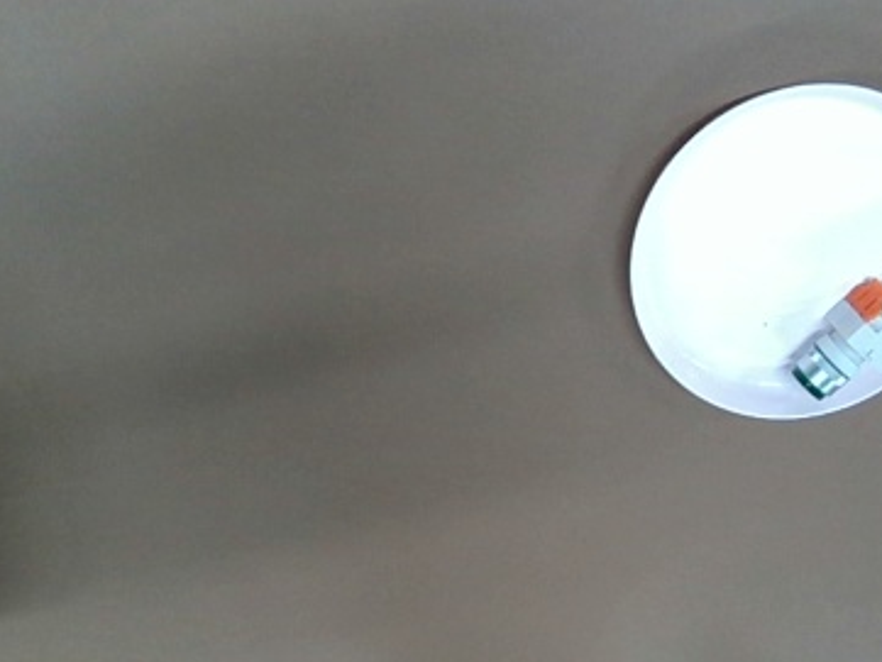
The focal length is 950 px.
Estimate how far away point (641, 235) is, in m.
0.493
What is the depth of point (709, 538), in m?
0.596
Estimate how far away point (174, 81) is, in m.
0.466
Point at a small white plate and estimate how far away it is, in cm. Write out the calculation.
Pixel: (817, 186)
Endpoints: (803, 86), (803, 416)
Apparent span = 416 - 86 = 330 px
True span ~ 18.1 cm
Depth = focal length * true span / apparent span = 950 * 18.1 / 330 = 52.1 cm
